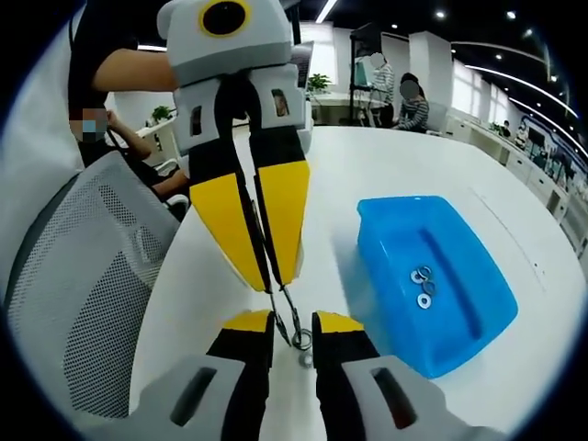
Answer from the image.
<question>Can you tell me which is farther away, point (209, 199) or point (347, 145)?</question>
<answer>point (347, 145)</answer>
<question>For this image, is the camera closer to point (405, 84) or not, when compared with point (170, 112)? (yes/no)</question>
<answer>yes</answer>
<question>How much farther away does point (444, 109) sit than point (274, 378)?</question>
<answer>approximately 52.4 inches</answer>
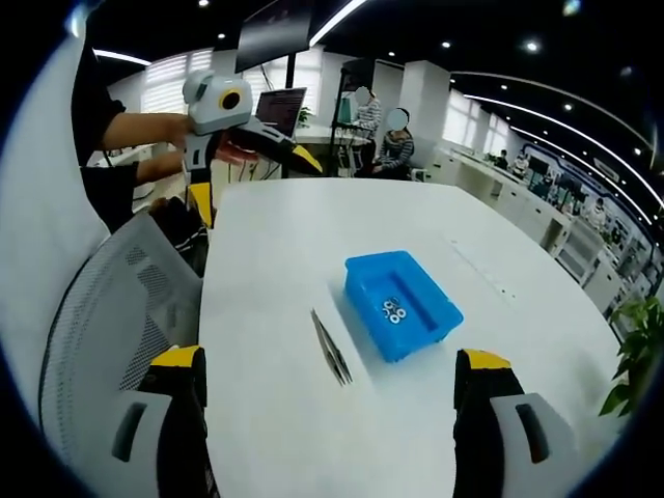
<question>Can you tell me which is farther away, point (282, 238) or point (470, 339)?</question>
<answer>point (282, 238)</answer>
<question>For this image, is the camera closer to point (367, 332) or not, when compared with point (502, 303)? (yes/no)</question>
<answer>yes</answer>
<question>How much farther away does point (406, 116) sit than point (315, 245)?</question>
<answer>approximately 53.9 inches</answer>
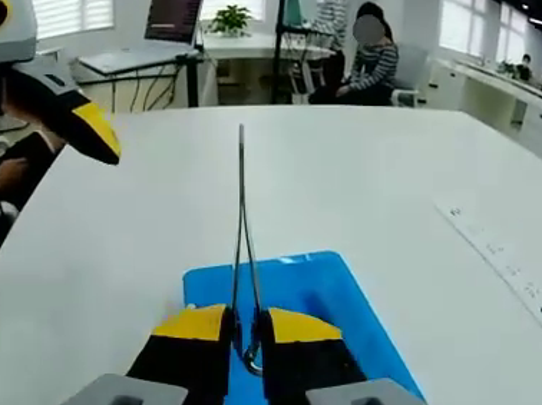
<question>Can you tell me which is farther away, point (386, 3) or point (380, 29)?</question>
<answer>point (386, 3)</answer>
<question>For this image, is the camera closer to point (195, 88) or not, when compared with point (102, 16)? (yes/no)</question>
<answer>yes</answer>
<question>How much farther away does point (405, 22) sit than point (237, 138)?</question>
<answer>approximately 106.8 inches</answer>
